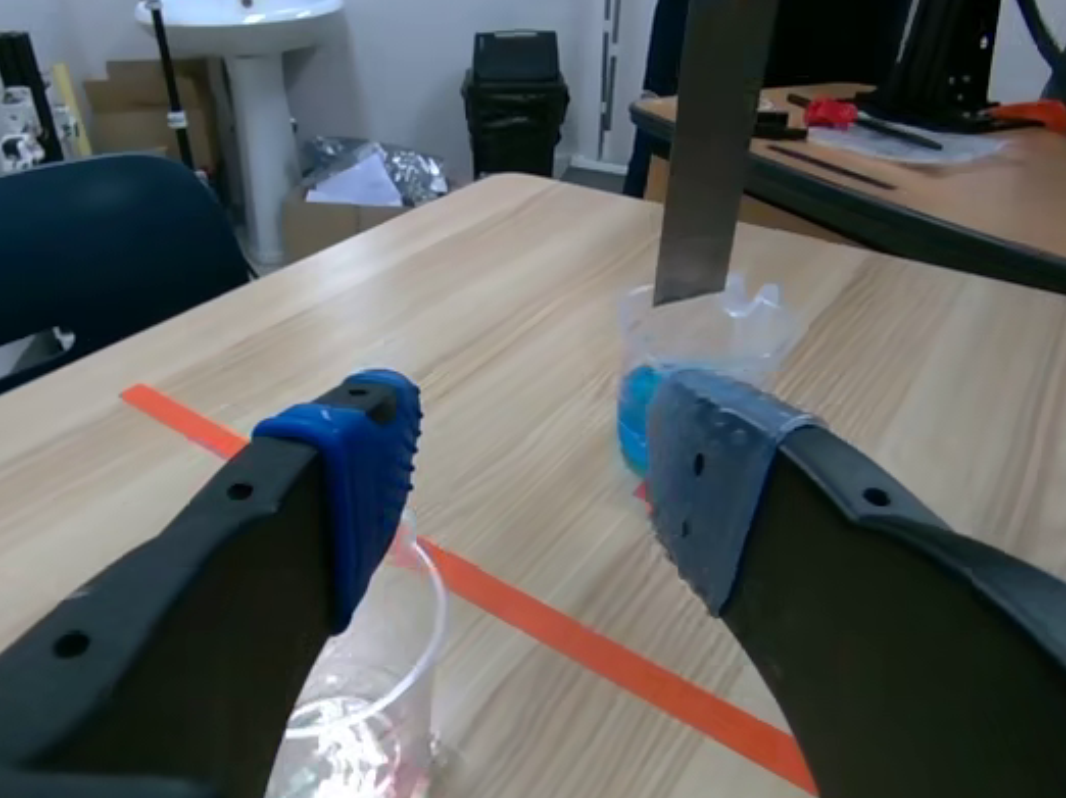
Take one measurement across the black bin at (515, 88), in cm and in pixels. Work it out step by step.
True span ≈ 30.4 cm
Edge pixels: (466, 104), (568, 104)
Span in pixels = 568 - 466 = 102 px
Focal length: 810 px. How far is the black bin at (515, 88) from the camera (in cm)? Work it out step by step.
Distance from the camera = focal length × true span / span in pixels = 810 × 30.4 / 102 = 241.4 cm
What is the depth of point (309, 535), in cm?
11.4
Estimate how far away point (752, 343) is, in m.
0.44
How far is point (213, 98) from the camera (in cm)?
247.2
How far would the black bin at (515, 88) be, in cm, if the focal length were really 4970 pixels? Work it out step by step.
Distance from the camera = focal length × true span / span in pixels = 4970 × 30.4 / 102 = 1481.3 cm
